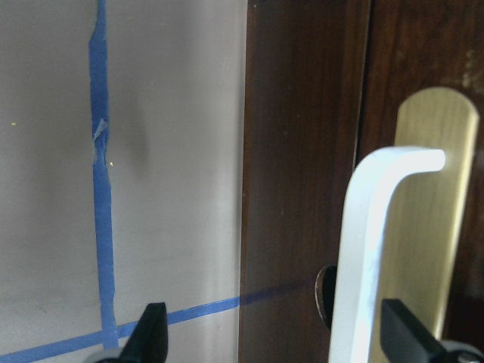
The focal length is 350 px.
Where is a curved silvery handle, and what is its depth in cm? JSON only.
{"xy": [376, 177], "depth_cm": 11.3}
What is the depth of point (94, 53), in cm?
20.9
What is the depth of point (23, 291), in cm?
21.7
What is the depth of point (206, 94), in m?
0.247
